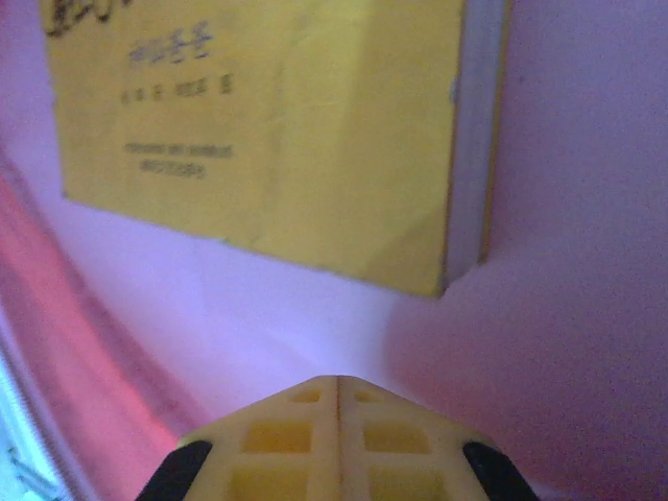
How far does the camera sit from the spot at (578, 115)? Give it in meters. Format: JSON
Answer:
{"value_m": 0.069}
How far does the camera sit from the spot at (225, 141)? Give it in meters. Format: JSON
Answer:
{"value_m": 0.085}
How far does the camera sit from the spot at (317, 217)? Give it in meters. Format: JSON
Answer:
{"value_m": 0.073}
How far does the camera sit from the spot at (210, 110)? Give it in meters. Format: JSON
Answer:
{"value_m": 0.086}
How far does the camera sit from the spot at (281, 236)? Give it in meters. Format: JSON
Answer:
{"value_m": 0.080}
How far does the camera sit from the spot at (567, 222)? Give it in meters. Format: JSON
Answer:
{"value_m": 0.074}
